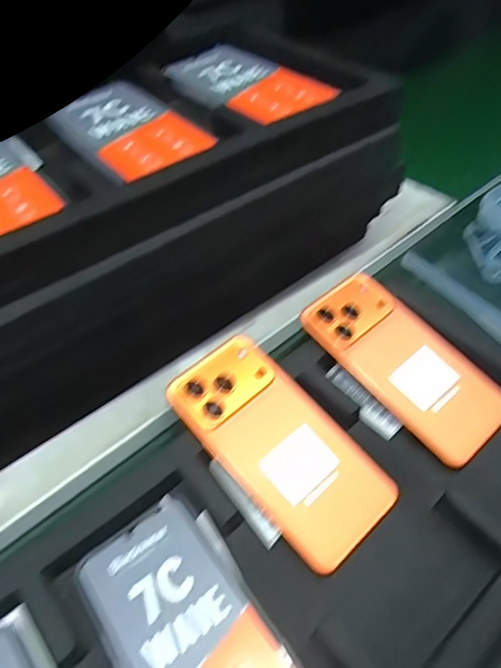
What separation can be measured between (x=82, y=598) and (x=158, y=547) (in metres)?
0.051

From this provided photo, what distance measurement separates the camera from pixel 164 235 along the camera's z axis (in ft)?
1.109

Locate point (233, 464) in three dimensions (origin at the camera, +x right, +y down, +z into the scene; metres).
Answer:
(-0.011, 0.087, 0.336)

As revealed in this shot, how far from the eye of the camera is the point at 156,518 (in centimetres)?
32.7

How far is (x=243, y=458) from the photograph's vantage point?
338 millimetres

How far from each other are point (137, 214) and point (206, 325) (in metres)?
0.153

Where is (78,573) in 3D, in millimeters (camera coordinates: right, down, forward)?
(-105, 146, 306)

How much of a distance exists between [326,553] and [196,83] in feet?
1.272

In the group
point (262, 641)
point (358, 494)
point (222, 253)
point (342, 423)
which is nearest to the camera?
point (262, 641)

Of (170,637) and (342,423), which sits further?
(342,423)

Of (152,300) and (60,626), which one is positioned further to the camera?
(152,300)

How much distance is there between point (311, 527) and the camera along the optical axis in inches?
12.60

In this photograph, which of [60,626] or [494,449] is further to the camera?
[494,449]

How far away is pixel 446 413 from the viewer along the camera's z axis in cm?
36.8

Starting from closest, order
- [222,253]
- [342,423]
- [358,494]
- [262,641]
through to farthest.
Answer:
[262,641], [358,494], [342,423], [222,253]

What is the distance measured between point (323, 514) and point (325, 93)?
31.6cm

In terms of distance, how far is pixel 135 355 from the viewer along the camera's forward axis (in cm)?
45.1

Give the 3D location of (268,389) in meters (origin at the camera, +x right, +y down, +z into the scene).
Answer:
(0.013, 0.041, 0.367)

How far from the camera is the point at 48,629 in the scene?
11.28 inches

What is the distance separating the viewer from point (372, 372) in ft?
1.254

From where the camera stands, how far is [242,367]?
0.373m

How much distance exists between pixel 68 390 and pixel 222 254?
175 mm

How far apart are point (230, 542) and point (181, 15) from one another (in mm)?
1290
